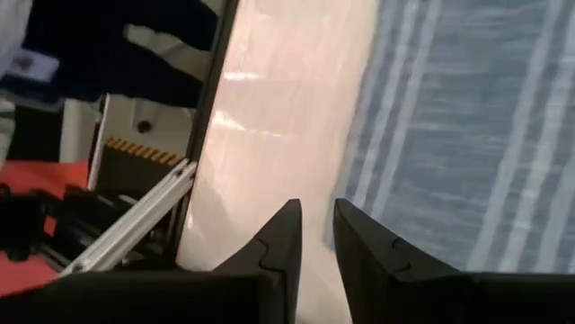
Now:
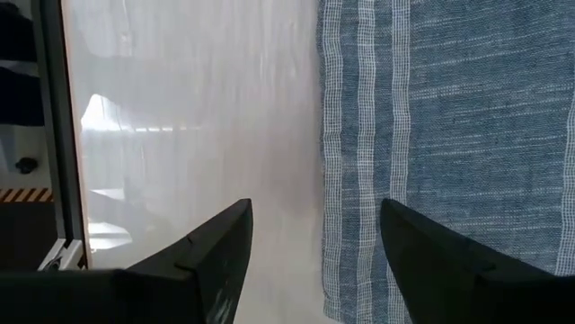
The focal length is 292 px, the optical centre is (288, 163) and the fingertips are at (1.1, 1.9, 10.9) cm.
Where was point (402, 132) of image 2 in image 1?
[399, 140]
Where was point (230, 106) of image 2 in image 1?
[301, 118]
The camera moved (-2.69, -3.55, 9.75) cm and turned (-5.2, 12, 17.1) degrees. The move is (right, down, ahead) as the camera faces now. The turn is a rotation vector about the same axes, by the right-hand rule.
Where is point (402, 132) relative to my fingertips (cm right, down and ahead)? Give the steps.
Same point in image 1: (399, 140)
Lens distortion: small
Without the rotation = (399, 140) rotated by (5.2, -12, -17.1) degrees = (320, 93)
Parallax in x = 320 - 402 = -82 px
Pixels from centre = 320 - 288 = 32 px
Depth = (focal length · move right - pixels from centre · move ahead) / parallax = (292 · (-2.69) - 32 · 9.75) / (-82) = (-785.48 - 312) / (-82) = -1097.48 / (-82) = 13.4 cm
Right of the camera = (x - centre x) · depth / focal length = (402 - 288) · 13.4 / 292 = 5.2 cm
Down from the camera = (y - centre y) · depth / focal length = (132 - 163) · 13.4 / 292 = -1.4 cm
Offset = (right, down, depth) - fingertips = (5.2, -1.4, 13.4) - (1.1, 1.9, 10.9) = (4.1, -3.3, 2.5) cm
If I closed now, would that point be between the fingertips? no
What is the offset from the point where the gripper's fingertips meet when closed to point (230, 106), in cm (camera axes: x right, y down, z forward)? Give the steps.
Same point in image 1: (301, 118)
Lens distortion: small
Without the rotation = (301, 118) rotated by (5.2, -12, -17.1) degrees = (221, 97)
Parallax in x = 221 - 230 = -9 px, too small to triangulate
Depth ≈ 15.7 cm
Right of the camera = (x - centre x) · depth / focal length = (230 - 288) · 15.7 / 292 = -3.1 cm
Down from the camera = (y - centre y) · depth / focal length = (106 - 163) · 15.7 / 292 = -3.1 cm
Offset = (right, down, depth) - fingertips = (-3.1, -3.1, 15.7) - (1.1, 1.9, 10.9) = (-4.2, -5.0, 4.8) cm
If I closed now, would that point be between the fingertips? no
